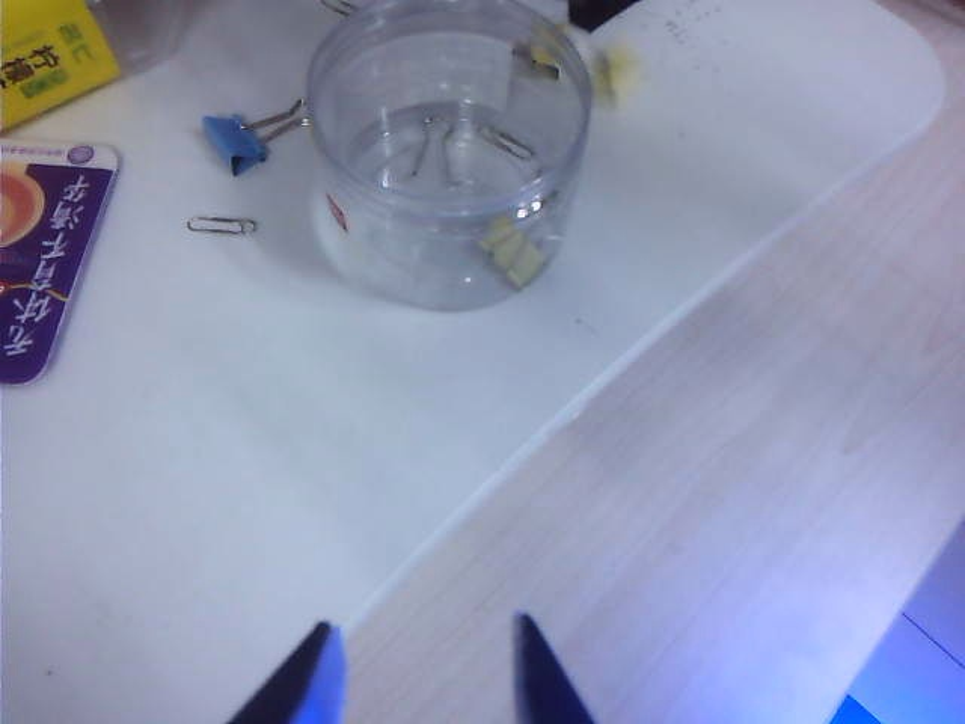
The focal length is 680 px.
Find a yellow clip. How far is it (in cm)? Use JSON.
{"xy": [513, 251], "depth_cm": 28.8}
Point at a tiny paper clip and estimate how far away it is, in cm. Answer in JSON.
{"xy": [223, 227], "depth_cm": 28.4}
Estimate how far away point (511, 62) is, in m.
0.33
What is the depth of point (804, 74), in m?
0.34
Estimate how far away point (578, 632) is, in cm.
28.4
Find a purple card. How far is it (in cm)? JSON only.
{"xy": [45, 248], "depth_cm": 27.0}
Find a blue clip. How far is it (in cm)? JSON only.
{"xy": [232, 142], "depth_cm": 29.2}
